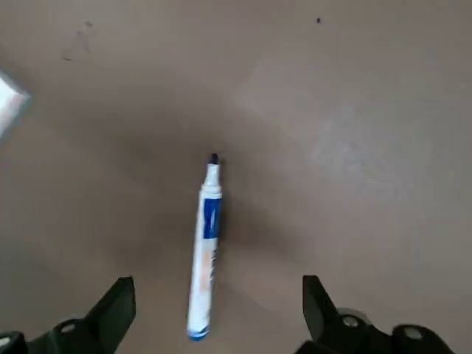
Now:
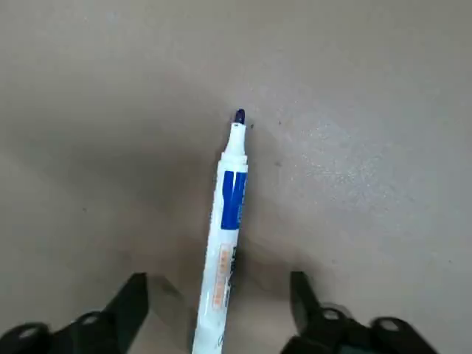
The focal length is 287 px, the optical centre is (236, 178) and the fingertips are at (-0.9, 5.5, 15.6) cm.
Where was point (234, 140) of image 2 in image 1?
[210, 176]
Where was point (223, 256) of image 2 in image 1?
[206, 256]
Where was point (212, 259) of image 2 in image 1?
[198, 259]
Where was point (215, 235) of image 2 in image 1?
[200, 243]
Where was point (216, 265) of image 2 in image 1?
[201, 263]
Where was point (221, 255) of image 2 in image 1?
[204, 256]
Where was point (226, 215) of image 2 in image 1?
[207, 230]
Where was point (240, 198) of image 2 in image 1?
[217, 217]
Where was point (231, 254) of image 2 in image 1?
[212, 254]
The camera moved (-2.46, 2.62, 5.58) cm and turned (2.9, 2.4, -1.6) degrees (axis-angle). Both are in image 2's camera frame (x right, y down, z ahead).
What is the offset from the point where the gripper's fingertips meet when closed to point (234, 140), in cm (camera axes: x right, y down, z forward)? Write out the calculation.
In image 1: (210, 176)
Lens distortion: small
Without the rotation = (210, 176) rotated by (-2.9, -2.4, 1.6) degrees = (198, 190)
Shift in y = 190 − 140 = 50 px
Pixels from centre = 190 − 178 = 12 px
Depth = (focal length × move down − pixels from centre × move ahead) ÷ shift = (287 × 2.62 − 12 × 5.58) ÷ 50 = (751.94 − 66.96) ÷ 50 = 684.98 ÷ 50 = 13.7 cm
Right of the camera = (x − centre x) × depth ÷ focal length = (234 − 236) × 13.7 ÷ 287 = -0.1 cm
Down from the camera = (y − centre y) × depth ÷ focal length = (140 − 178) × 13.7 ÷ 287 = -1.8 cm
From the fingertips = (right, down, depth) − fingertips = (-0.1, -1.8, 13.7) − (-0.9, 5.5, 15.6) = (0.8, -7.3, -1.9) cm
Between the fingers? no
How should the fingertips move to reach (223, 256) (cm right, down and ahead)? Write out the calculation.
In image 1: (206, 256)
Lens distortion: small
Without the rotation = (206, 256) rotated by (-2.9, -2.4, 1.6) degrees = (191, 271)
Shift in x = 191 − 223 = -32 px
Pixels from centre = 191 − 236 = -45 px
Depth = (focal length × move right − pixels from centre × move ahead) ÷ shift = (287 × (-2.46) − (-45) × 5.58) ÷ (-32) = (-706.02 − (-251.1)) ÷ (-32) = -454.92 ÷ (-32) = 14.2 cm
Right of the camera = (x − centre x) × depth ÷ focal length = (223 − 236) × 14.2 ÷ 287 = -0.6 cm
Down from the camera = (y − centre y) × depth ÷ focal length = (256 − 178) × 14.2 ÷ 287 = 3.9 cm
From the fingertips = (right, down, depth) − fingertips = (-0.6, 3.9, 14.2) − (-0.9, 5.5, 15.6) = (0.3, -1.6, -1.4) cm
Between the fingers? maybe
